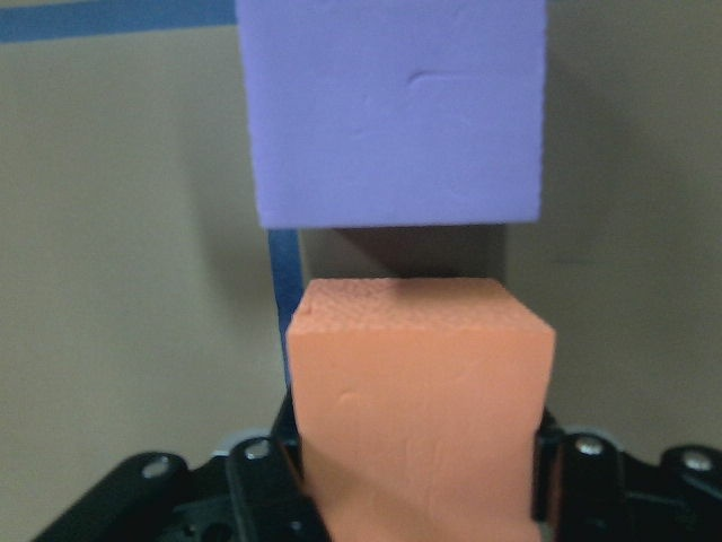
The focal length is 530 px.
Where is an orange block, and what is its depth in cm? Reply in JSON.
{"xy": [417, 394], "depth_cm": 12.0}
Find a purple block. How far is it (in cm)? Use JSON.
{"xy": [389, 114], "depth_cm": 10.6}
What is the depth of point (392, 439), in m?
0.122
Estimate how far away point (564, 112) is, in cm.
16.5
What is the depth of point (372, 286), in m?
0.157
